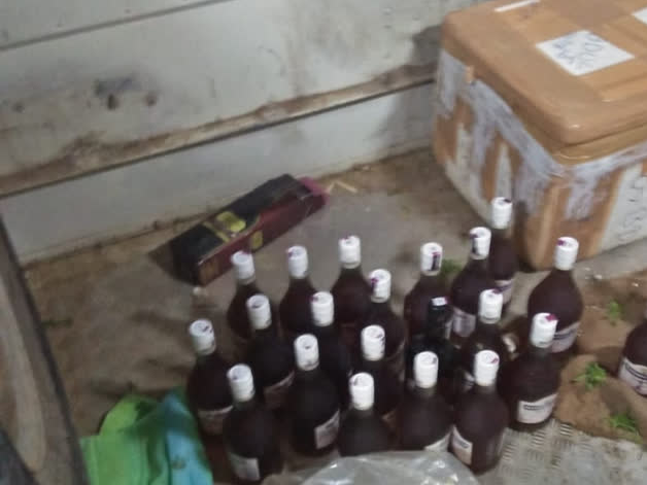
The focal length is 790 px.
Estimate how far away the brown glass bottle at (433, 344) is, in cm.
114.9
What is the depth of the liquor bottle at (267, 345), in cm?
117.6
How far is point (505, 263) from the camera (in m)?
1.312
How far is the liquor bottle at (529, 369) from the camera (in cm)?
117.8
